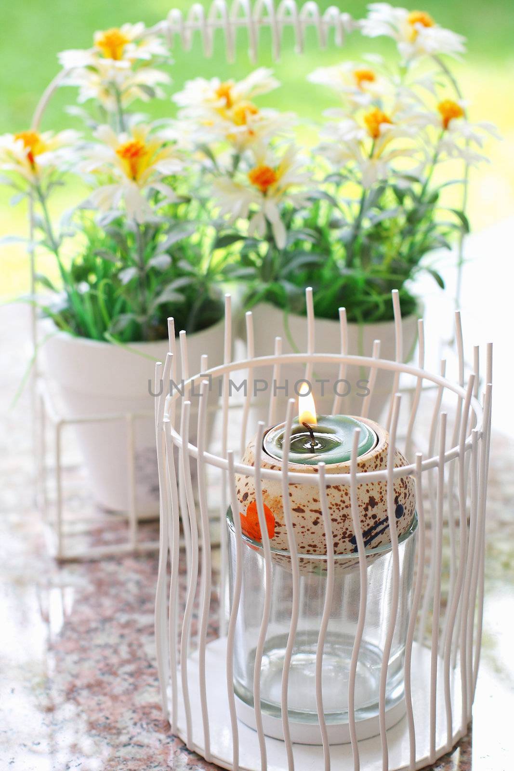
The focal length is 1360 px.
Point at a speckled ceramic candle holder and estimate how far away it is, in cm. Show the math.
Location: (335, 503)
Edges: (240, 518), (415, 495)
Size in the image = sqrt((415 - 240)^2 + (518 - 495)^2) = 177 px
Real size: about 6.8 cm
Depth = focal length * real size / size in the image = 1360 * 6.8 / 177 = 52.2 cm
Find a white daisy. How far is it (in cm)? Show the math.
Location: (117, 67)
Edges: (62, 81), (168, 56)
Size in the image = sqrt((168 - 62)^2 + (81 - 56)^2) = 109 px
Real size: about 5.5 cm
Depth = focal length * real size / size in the image = 1360 * 5.5 / 109 = 68.6 cm
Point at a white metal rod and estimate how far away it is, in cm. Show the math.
Location: (206, 568)
Edges: (204, 380), (206, 759)
Size in the image = sqrt((206 - 204)^2 + (759 - 380)^2) = 379 px
Real size: about 14.9 cm
Depth = focal length * real size / size in the image = 1360 * 14.9 / 379 = 53.5 cm
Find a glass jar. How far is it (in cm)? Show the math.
Location: (310, 636)
Edges: (304, 742), (336, 555)
Size in the image = sqrt((336 - 304)^2 + (742 - 555)^2) = 190 px
Real size: about 7.9 cm
Depth = focal length * real size / size in the image = 1360 * 7.9 / 190 = 56.5 cm
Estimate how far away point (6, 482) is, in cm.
77.7
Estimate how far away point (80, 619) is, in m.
0.656
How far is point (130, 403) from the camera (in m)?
0.704
